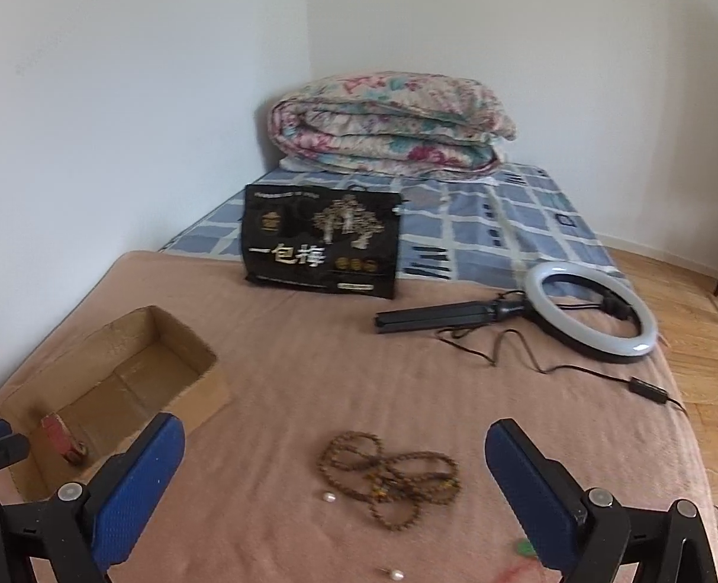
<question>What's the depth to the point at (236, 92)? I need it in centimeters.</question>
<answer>Approximately 90.7 cm.</answer>
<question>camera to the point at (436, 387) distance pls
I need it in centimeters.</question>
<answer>Approximately 39.5 cm.</answer>
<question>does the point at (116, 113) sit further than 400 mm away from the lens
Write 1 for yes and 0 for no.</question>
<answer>1</answer>
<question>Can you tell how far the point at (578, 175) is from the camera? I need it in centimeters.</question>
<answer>Approximately 135.7 cm.</answer>
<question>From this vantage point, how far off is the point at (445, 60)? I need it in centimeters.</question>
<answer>Approximately 124.4 cm.</answer>
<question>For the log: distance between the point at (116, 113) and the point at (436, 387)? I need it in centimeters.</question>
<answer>Approximately 72.2 cm.</answer>
